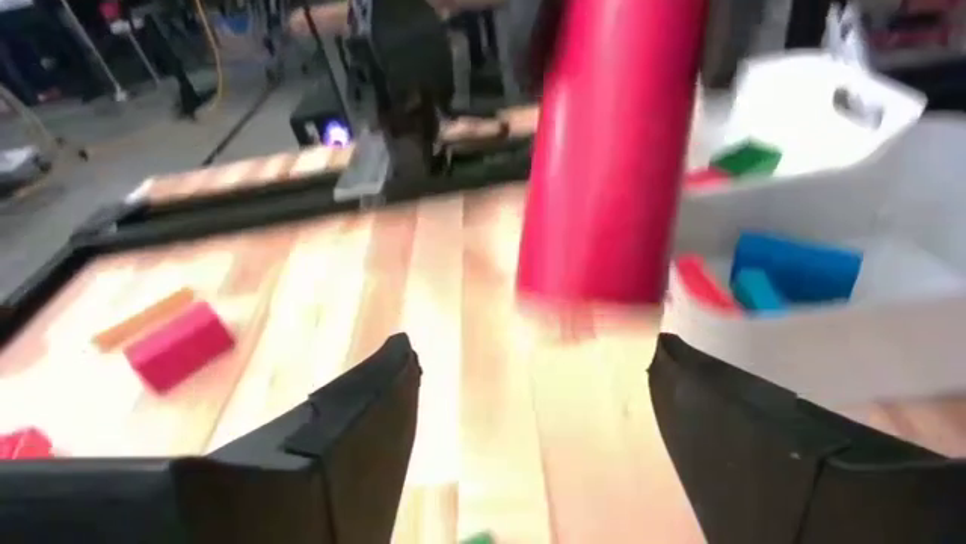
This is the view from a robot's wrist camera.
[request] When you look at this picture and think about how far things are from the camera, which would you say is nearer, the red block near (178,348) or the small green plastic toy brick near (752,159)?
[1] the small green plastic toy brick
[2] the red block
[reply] [2]
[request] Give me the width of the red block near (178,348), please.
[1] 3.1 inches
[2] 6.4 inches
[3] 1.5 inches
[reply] [3]
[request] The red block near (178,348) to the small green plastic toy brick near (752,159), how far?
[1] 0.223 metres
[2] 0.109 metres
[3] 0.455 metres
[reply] [3]
